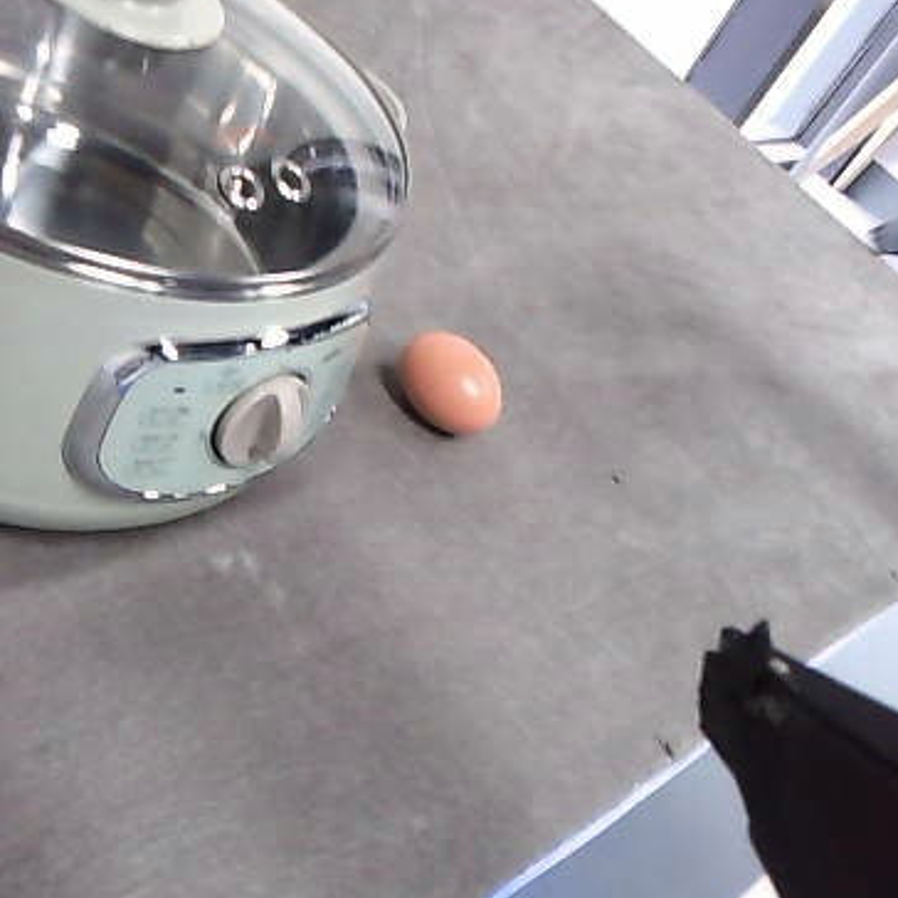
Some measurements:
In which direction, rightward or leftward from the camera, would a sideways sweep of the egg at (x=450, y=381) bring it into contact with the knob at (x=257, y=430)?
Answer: leftward
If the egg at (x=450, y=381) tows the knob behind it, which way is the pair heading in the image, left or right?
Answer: right
